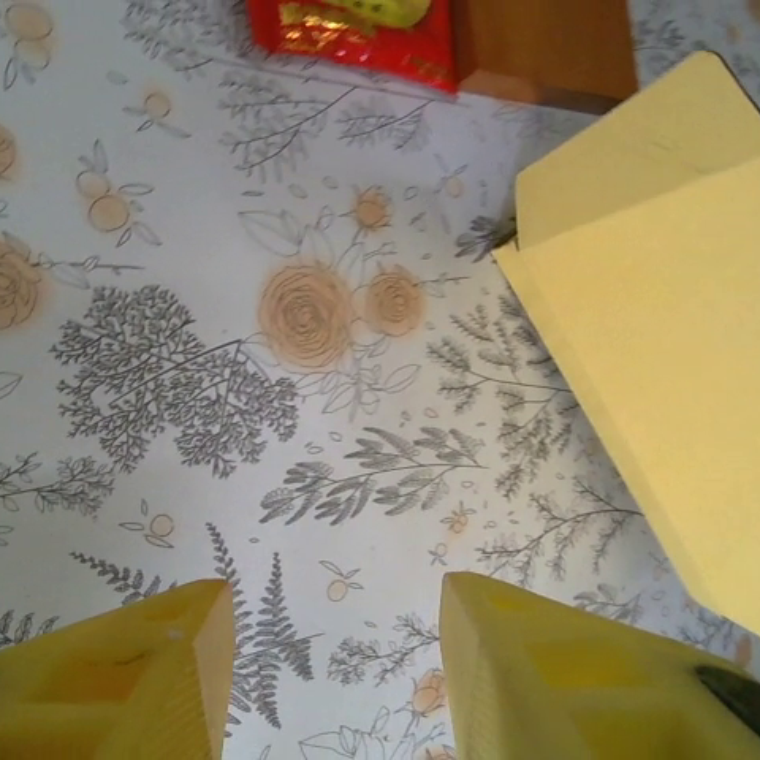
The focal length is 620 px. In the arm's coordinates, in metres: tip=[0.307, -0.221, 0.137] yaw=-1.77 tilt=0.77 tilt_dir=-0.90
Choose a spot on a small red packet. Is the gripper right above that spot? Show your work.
Small red packet: at (401, 38)
Where the gripper would land: (133, 525)
Gap right in the picture ≈ 0.093 m
Gap up in the picture ≈ 0.184 m
Picture right, in the arm's axes = (cos(yaw), sin(yaw)) = (cos(-1.77), sin(-1.77)) = (-0.198, -0.980)
Picture up, in the arm's axes = (-sin(yaw), cos(yaw)) = (0.980, -0.198)
Move = gap right × picture right + gap up × picture up = 0.093 × (-0.198, -0.980) + 0.184 × (0.980, -0.198) = (0.162, -0.128) m
Goal = tip + move = (0.307, -0.221) + (0.162, -0.128) = (0.469, -0.349) m
Length of the move = √(0.162² + (-0.128)²) = 0.206 m
Lined up (within 0.02 m)? 0.206 ≥ 0.02, so no
